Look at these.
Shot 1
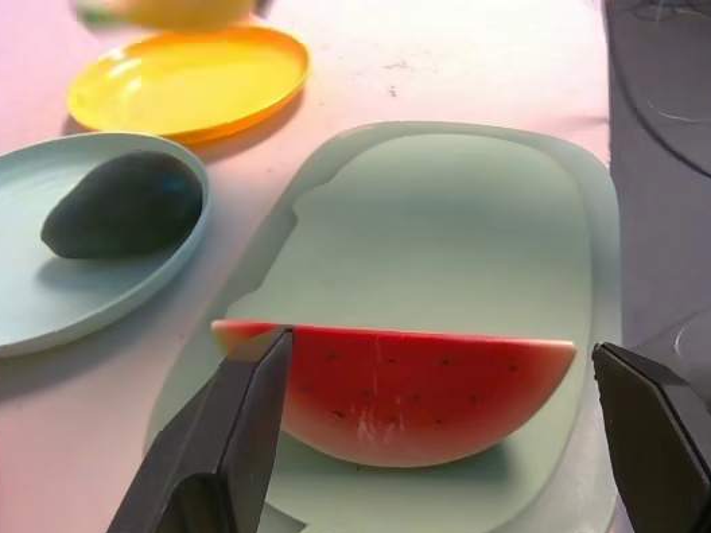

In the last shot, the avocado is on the left.
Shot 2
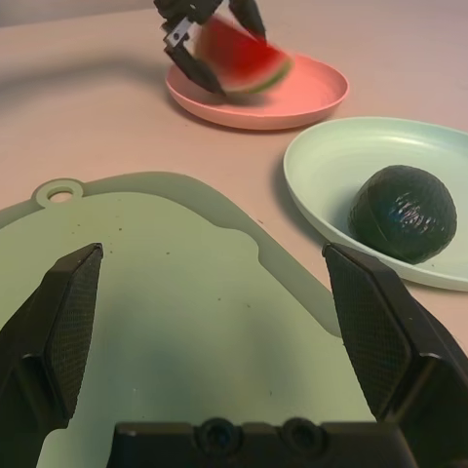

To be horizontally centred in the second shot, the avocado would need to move left.
